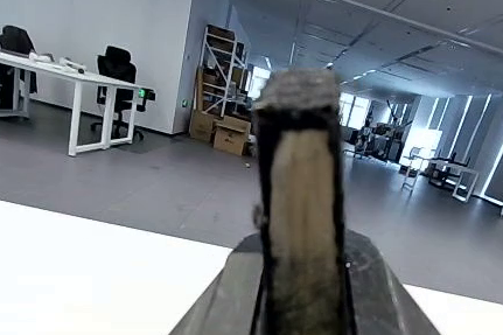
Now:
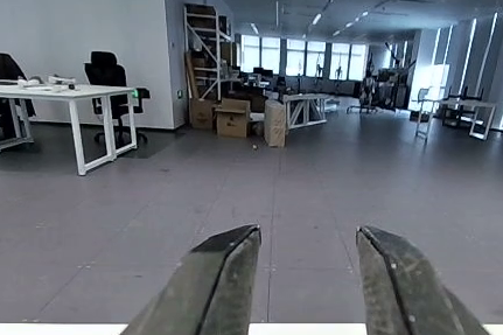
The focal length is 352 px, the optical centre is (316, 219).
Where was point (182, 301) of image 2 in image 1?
on the gripper
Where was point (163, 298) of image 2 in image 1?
on the gripper
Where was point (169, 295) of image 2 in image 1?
on the gripper
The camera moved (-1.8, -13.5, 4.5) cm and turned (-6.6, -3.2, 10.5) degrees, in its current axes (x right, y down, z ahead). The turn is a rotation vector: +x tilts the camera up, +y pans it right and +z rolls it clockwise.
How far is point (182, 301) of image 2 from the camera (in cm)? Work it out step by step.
In image 1: it moves with the camera, so can't triangulate
Depth by eye ~ 6.3 cm
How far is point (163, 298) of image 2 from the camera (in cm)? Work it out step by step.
In image 1: it moves with the camera, so can't triangulate
Depth by eye ~ 6.4 cm
